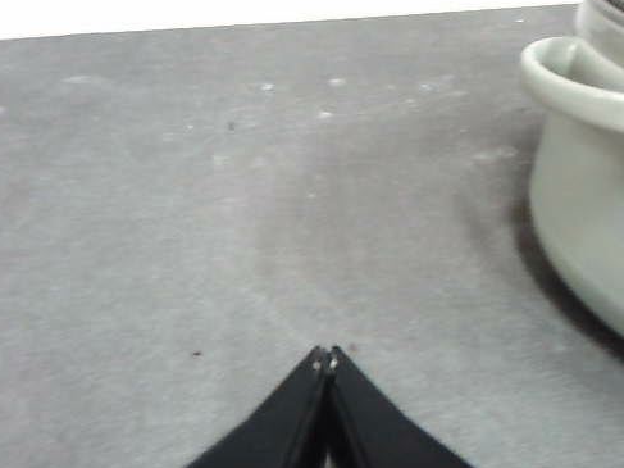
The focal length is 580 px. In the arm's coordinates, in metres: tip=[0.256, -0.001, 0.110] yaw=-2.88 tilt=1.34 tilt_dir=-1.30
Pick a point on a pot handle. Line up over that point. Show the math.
Pot handle: pixel (582, 86)
Going straight down, the gripper lands: below the picture
Offset right in the picture: about 0.086 m
Offset up in the picture: about 0.096 m
Picture right, in the arm's axes = (cos(yaw), sin(yaw)) = (cos(-2.88), sin(-2.88)) = (-0.966, -0.259)
Picture up, in the arm's axes = (-sin(yaw), cos(yaw)) = (0.259, -0.966)
Move = offset right * picture right + offset up * picture up = 0.086 * (-0.966, -0.259) + 0.096 * (0.259, -0.966) = (-0.058, -0.115) m
New position = tip + move = (0.256, -0.001) + (-0.058, -0.115) = (0.198, -0.116) m
Distance to move = sqrt((-0.058)^2 + (-0.115)^2) = 0.129 m
Lined up to begin with (within 0.02 m)? 0.129 >= 0.02, so no
